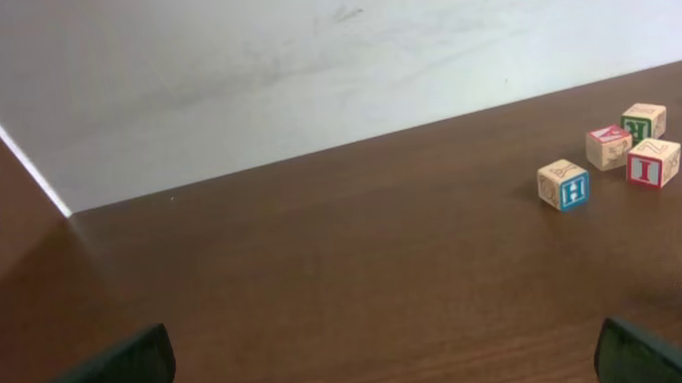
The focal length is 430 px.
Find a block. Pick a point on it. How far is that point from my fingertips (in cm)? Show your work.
Where the fingertips would meet: at (382, 344), depth ≈ 9.5 cm
Block: at (562, 177), depth ≈ 37.3 cm
Ahead = object depth − fingertip depth = 37.3 − 9.5 = 27.8 cm
Right of the fingertips ≈ 15.2 cm
Down from the fingertips ≈ -4.6 cm
Straight-line distance = √(ahead² + right² + down²) = √(27.8² + 15.2² + (-4.6)²) = 32.0 cm
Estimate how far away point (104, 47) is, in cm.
56.3
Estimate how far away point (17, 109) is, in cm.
60.4
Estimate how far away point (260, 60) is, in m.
0.57
